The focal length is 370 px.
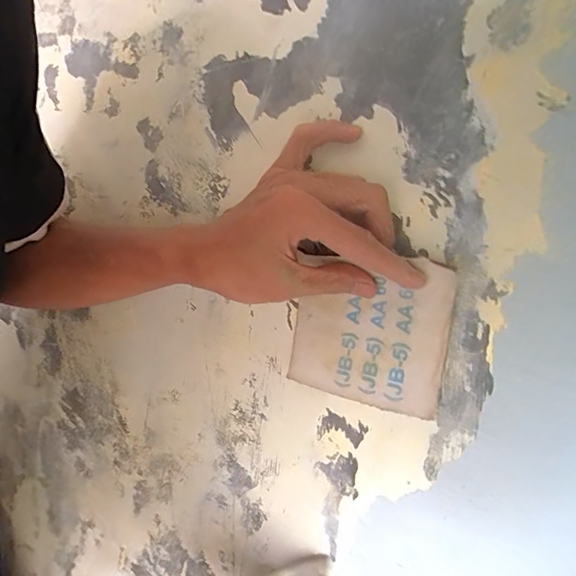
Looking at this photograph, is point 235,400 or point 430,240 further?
point 235,400

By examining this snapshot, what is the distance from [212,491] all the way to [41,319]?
253 millimetres

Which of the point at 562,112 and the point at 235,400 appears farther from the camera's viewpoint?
the point at 235,400

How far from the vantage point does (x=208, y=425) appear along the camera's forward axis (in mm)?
318

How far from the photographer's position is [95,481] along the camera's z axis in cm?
38.9

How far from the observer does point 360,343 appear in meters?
0.250

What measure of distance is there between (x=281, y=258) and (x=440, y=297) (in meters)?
0.098

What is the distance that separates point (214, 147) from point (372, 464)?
0.259m

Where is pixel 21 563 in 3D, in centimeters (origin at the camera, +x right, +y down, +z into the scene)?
(-33.0, 34.1, 46.2)

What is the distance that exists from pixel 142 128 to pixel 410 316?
260 millimetres

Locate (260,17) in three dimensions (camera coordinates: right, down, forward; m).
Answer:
(-0.019, -0.186, 0.255)

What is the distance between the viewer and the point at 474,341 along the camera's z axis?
225mm

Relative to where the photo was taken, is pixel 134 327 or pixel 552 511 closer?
pixel 552 511

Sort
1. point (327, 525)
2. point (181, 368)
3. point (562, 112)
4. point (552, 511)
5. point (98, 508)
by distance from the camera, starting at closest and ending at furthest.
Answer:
point (562, 112) < point (552, 511) < point (327, 525) < point (181, 368) < point (98, 508)

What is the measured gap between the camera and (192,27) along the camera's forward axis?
0.915ft

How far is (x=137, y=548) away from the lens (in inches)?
14.67

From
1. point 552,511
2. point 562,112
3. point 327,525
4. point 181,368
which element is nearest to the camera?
point 562,112

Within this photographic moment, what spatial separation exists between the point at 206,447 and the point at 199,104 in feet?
0.917

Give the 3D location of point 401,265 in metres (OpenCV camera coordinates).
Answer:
(0.063, -0.013, 0.209)

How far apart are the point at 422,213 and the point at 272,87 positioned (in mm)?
135

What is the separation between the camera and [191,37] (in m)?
0.281

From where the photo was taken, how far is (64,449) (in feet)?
1.329

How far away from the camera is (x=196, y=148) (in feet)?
0.955
